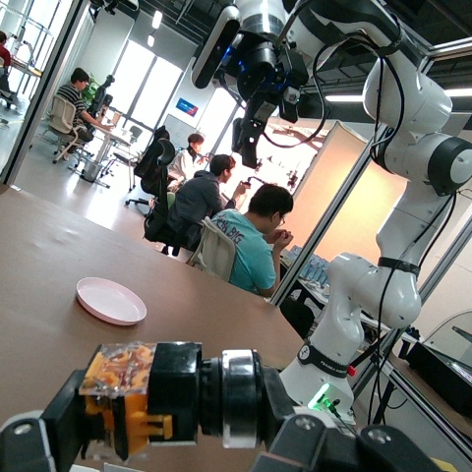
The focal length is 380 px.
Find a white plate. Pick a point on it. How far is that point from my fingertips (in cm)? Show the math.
Where the fingertips would meet: pixel (175, 384), depth: about 16.4 cm
White plate: pixel (103, 297), depth: about 95.4 cm
Ahead = object depth - fingertip depth = 95.4 - 16.4 = 79.0 cm
Right of the fingertips: about -23.0 cm
Down from the fingertips: about 8.1 cm
Distance = sqrt(ahead^2 + right^2 + down^2) = sqrt(79.0^2 + (-23.0)^2 + 8.1^2) = 82.7 cm
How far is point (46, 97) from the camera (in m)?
1.364
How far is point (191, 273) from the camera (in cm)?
154.4
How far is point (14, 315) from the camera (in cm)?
74.7
